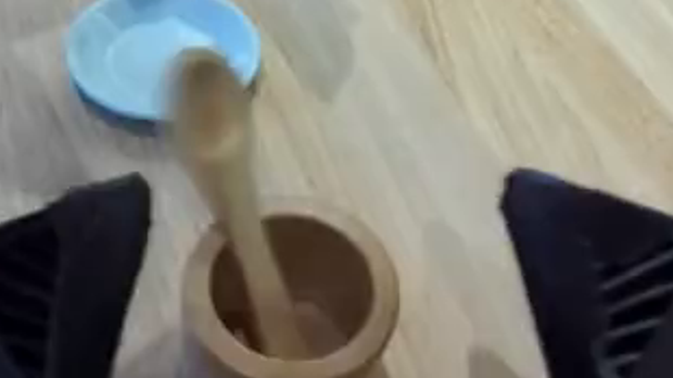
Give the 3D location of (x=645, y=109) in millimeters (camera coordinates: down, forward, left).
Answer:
(-36, 359, -139)

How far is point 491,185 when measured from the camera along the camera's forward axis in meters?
0.320

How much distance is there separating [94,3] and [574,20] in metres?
0.230

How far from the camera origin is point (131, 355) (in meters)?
0.258

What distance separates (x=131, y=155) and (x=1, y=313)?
6.17 inches

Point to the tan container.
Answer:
(294, 311)

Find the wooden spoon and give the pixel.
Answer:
[216,174]

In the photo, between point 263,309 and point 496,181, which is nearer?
point 263,309

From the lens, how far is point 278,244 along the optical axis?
9.25 inches

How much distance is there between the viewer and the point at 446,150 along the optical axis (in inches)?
12.91

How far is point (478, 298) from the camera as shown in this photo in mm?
288

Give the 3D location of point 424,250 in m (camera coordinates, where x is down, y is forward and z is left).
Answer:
(0.023, 0.297, -0.032)

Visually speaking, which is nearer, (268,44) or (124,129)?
(124,129)

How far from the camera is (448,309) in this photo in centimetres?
28.4

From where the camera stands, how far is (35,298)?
0.517 feet

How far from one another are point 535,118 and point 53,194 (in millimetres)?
201

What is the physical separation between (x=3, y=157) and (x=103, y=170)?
0.037 m

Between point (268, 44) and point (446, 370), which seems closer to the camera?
point (446, 370)

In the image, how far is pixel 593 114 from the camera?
35.2cm
